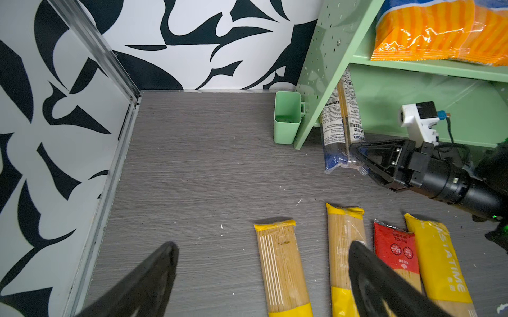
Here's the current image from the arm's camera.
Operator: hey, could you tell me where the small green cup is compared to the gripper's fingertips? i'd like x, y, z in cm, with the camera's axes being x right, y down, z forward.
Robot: (7.3, -17.8, 36.8)
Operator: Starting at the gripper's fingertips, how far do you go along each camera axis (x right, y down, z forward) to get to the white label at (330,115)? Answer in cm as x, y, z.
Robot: (14.5, -12.2, 27.1)
